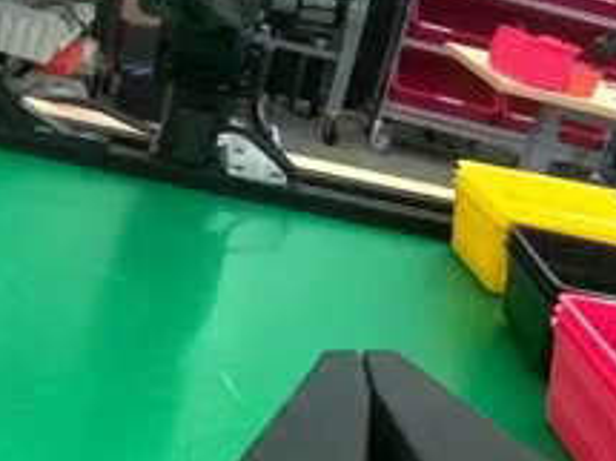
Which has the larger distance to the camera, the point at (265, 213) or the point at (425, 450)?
the point at (265, 213)
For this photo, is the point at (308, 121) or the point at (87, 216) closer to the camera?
the point at (87, 216)
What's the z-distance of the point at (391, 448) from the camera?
around 8 centimetres
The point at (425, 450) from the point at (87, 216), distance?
around 57 centimetres
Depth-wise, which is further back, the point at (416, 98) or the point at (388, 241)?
the point at (416, 98)
